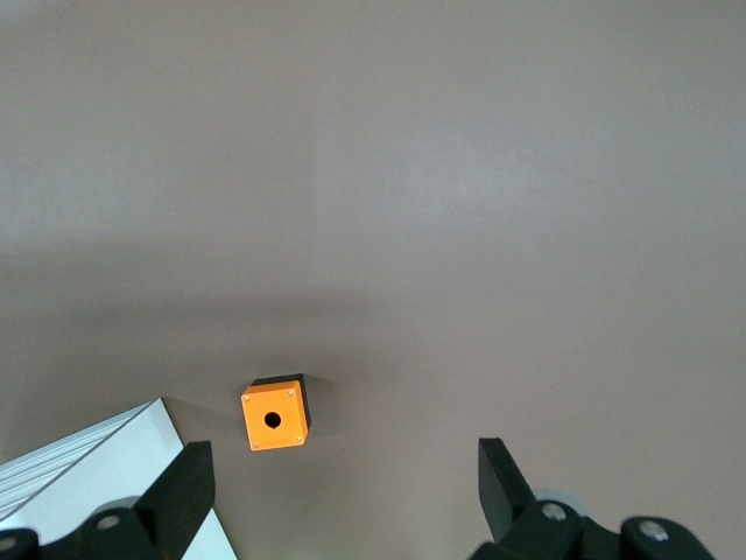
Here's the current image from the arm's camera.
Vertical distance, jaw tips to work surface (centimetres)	46.7
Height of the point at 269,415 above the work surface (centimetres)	5.7
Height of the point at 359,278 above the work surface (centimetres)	0.0
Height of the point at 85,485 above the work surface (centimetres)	20.2
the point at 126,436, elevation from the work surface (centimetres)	10.9
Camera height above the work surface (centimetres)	62.2
